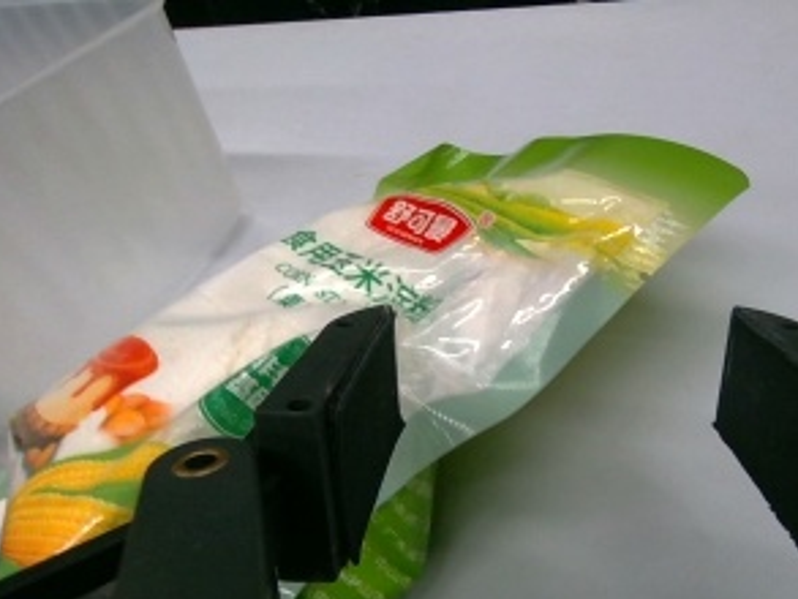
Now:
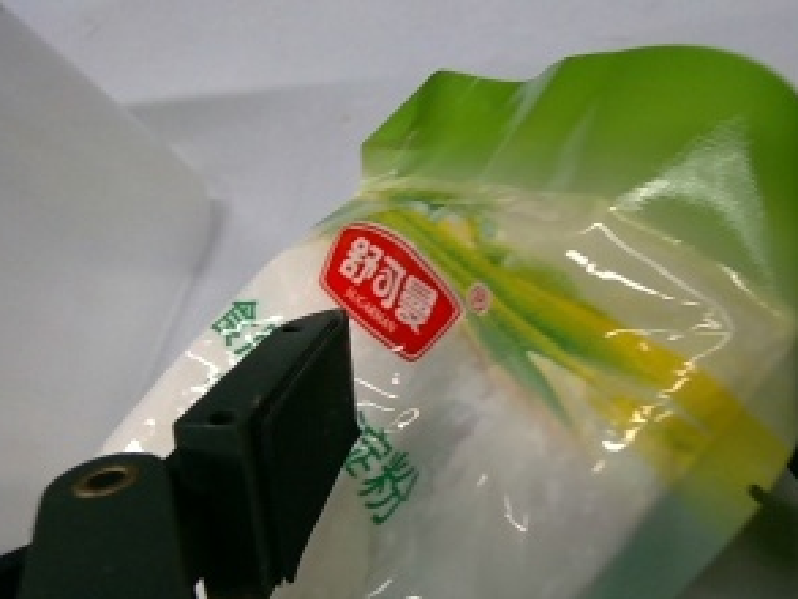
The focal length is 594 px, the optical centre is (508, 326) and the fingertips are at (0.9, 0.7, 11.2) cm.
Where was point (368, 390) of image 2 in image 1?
[402, 270]
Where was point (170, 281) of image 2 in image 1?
[194, 260]
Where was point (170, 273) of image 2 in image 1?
[195, 255]
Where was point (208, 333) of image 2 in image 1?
[276, 244]
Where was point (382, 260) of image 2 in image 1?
[416, 211]
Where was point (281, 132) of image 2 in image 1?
[304, 180]
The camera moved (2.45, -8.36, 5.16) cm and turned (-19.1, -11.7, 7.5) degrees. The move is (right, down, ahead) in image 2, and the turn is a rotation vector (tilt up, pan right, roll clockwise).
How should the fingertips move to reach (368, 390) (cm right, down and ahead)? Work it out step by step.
Same point in image 1: (402, 270)
Lens distortion: small
Without the rotation = (402, 270) rotated by (19.1, 11.7, -7.5) degrees = (501, 66)
Disparity in y = 66 - 390 = -324 px
Pixels from centre = 66 - 326 = -260 px
Depth = (focal length * move down - pixels from centre * move ahead) / disparity = (594 * (-8.36) - (-260) * 5.16) / (-324) = (-4965.84 - (-1341.6)) / (-324) = -3624.24 / (-324) = 11.2 cm
Right of the camera = (x - centre x) * depth / focal length = (368 - 508) * 11.2 / 594 = -2.6 cm
Down from the camera = (y - centre y) * depth / focal length = (390 - 326) * 11.2 / 594 = 1.2 cm
From the fingertips = (right, down, depth) - fingertips = (-2.6, 1.2, 11.2) - (0.9, 0.7, 11.2) = (-3.5, 0.5, 0.0) cm
If I closed now, would that point be between the fingertips? maybe
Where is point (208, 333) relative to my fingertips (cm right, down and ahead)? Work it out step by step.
Same point in image 1: (276, 244)
Lens distortion: small
Without the rotation = (276, 244) rotated by (19.1, 11.7, -7.5) degrees = (370, 62)
Disparity in y = 62 - 333 = -271 px
Pixels from centre = 62 - 326 = -264 px
Depth = (focal length * move down - pixels from centre * move ahead) / disparity = (594 * (-8.36) - (-264) * 5.16) / (-271) = (-4965.84 - (-1362.24)) / (-271) = -3603.6 / (-271) = 13.3 cm
Right of the camera = (x - centre x) * depth / focal length = (208 - 508) * 13.3 / 594 = -6.7 cm
Down from the camera = (y - centre y) * depth / focal length = (333 - 326) * 13.3 / 594 = 0.2 cm
From the fingertips = (right, down, depth) - fingertips = (-6.7, 0.2, 13.3) - (0.9, 0.7, 11.2) = (-7.6, -0.5, 2.1) cm
If I closed now, would that point be between the fingertips? no
